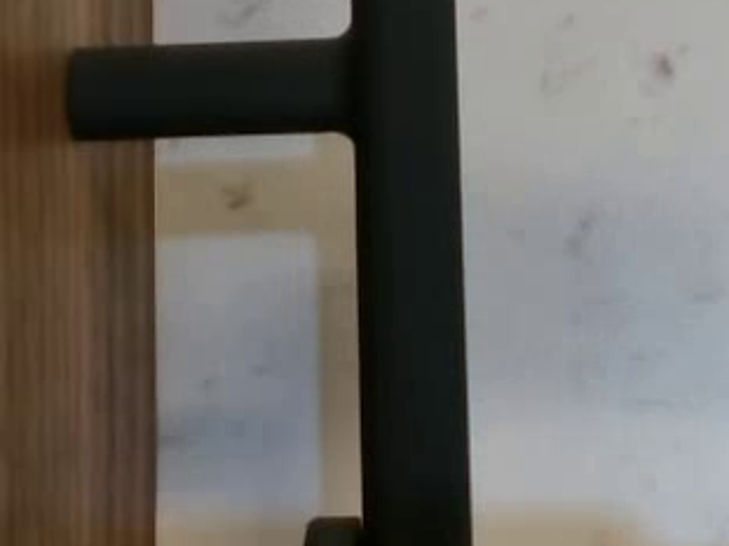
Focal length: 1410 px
From this vantage point, how far off is the bar seen at (x=413, y=282)? Report lengths in cm. Answer: About 17.8 cm.
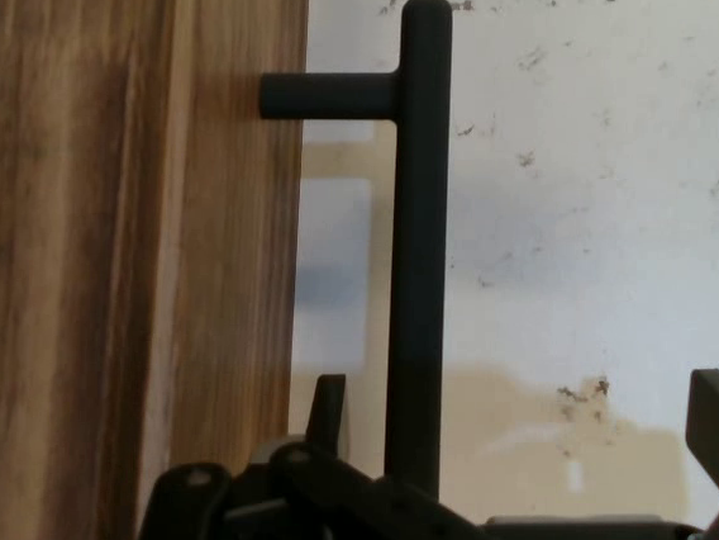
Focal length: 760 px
From this vantage point, how far off is the drawer handle seen at (x=418, y=247)? Report lengths in cm. Answer: About 20.7 cm.
